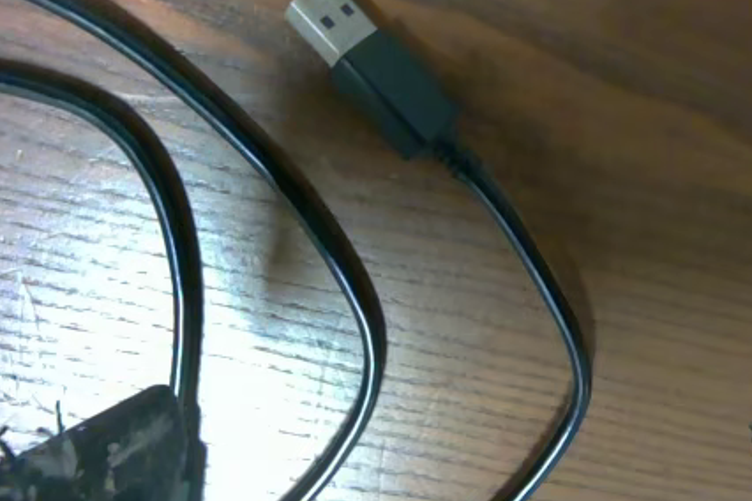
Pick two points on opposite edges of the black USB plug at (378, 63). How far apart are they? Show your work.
Actual span ≈ 1.4 cm
Edge pixels: (346, 95), (400, 43)
Apparent span = √((400 - 346)² + (95 - 43)²) = 75 px
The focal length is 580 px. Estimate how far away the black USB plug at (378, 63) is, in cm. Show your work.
Distance from the camera = focal length × actual span / apparent span = 580 × 1.4 / 75 = 10.8 cm
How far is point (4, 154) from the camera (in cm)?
10.7
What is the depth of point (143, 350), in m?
0.120
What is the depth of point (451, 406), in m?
0.133
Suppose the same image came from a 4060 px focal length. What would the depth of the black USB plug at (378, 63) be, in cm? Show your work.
Distance from the camera = focal length × actual span / apparent span = 4060 × 1.4 / 75 = 75.8 cm
